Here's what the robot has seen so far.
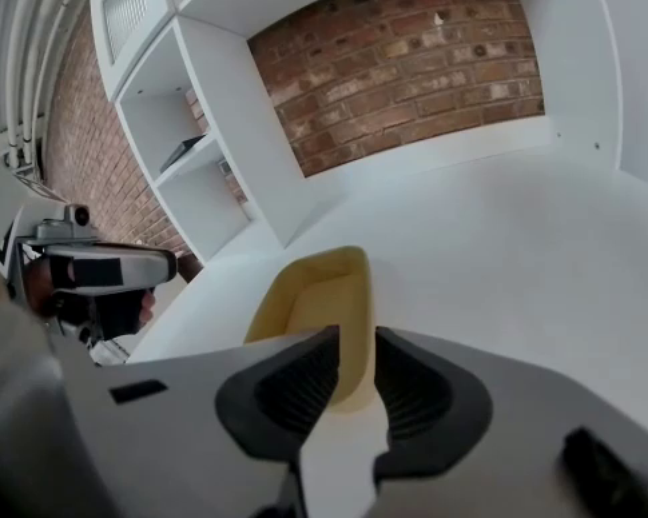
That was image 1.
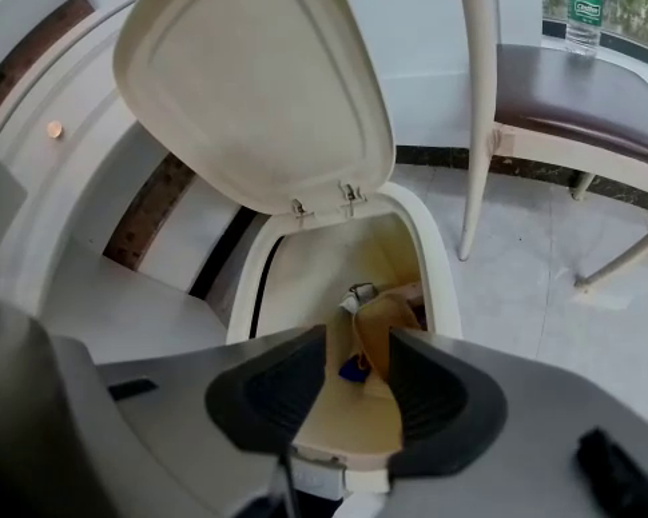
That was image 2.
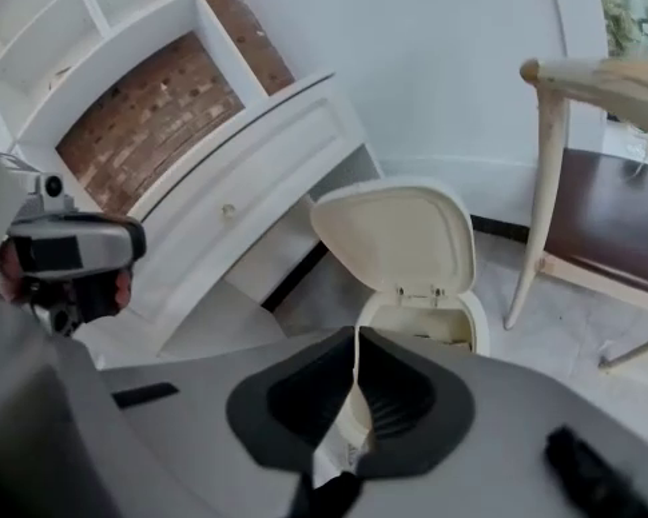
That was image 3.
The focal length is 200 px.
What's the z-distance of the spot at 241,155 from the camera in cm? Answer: 27.5 centimetres
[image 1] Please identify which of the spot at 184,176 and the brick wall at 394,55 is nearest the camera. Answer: the brick wall at 394,55
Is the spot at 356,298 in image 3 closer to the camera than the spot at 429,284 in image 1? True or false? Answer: false
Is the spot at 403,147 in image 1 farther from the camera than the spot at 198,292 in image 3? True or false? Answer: true
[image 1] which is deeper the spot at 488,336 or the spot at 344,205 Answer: the spot at 344,205
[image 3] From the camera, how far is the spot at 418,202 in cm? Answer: 16.8 centimetres
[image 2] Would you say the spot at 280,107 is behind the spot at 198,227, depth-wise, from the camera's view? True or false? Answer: false
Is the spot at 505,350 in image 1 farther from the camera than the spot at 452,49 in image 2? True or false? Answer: false
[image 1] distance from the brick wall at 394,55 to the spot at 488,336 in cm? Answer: 62.5 centimetres
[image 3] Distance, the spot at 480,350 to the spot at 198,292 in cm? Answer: 43.4 centimetres
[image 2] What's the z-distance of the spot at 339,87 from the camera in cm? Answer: 10.6 centimetres
